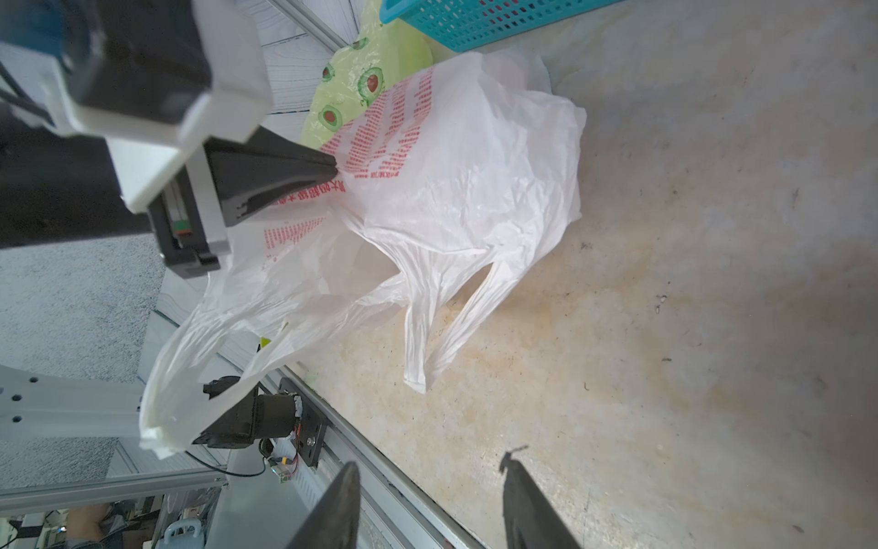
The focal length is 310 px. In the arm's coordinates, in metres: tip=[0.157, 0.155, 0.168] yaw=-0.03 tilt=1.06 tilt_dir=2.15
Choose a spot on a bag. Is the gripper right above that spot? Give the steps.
Bag: pixel (474, 166)
Where the gripper would land: (607, 435)
Offset right in the picture ≈ -0.001 m
Offset up in the picture ≈ 0.122 m
Picture right, in the arm's axes = (cos(yaw), sin(yaw)) = (cos(-0.03), sin(-0.03)) = (1.000, -0.030)
Picture up, in the arm's axes = (-sin(yaw), cos(yaw)) = (0.030, 1.000)
Move = offset right × picture right + offset up × picture up = -0.001 × (1.000, -0.030) + 0.122 × (0.030, 1.000) = (0.003, 0.122) m
Goal = tip + move = (0.157, 0.155) + (0.003, 0.122) = (0.160, 0.277) m
Length of the move = √(0.003² + 0.122²) = 0.122 m
Lined up (within 0.02 m)? 0.122 ≥ 0.02, so no
